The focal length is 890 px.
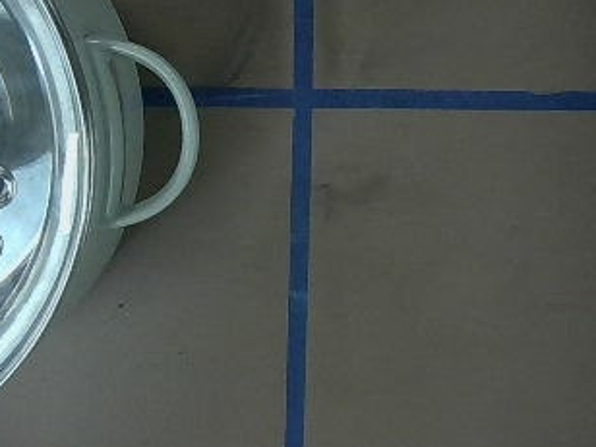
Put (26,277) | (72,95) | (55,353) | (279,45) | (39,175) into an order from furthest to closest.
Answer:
(55,353), (279,45), (39,175), (26,277), (72,95)

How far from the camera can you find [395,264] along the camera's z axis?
0.483 metres

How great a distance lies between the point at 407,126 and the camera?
18.38 inches

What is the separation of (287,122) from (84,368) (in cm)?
17.1

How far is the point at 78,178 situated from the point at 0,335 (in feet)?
0.227

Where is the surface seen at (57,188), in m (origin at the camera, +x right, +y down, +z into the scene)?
(-0.089, -0.013, 0.333)

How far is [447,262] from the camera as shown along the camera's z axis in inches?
19.05

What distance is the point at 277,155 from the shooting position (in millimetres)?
468

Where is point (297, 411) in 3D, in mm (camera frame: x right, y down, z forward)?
(-1, 101, 499)

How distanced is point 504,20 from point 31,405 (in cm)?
32.3

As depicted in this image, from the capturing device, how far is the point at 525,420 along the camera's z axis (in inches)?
19.89

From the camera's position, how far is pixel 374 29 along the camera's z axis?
455 mm

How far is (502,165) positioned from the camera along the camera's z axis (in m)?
0.473

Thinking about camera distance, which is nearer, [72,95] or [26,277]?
[72,95]

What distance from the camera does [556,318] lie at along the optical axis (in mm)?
493

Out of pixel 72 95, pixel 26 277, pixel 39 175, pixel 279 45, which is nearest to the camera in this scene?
pixel 72 95

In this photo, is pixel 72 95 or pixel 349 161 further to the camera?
pixel 349 161

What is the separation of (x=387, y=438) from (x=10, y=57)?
28.3cm

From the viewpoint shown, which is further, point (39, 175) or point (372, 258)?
point (372, 258)

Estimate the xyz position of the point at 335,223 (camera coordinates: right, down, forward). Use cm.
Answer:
(2.0, 0.0, 47.7)

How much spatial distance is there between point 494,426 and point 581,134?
167 millimetres

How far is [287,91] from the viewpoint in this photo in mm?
460

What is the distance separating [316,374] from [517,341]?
0.363 ft
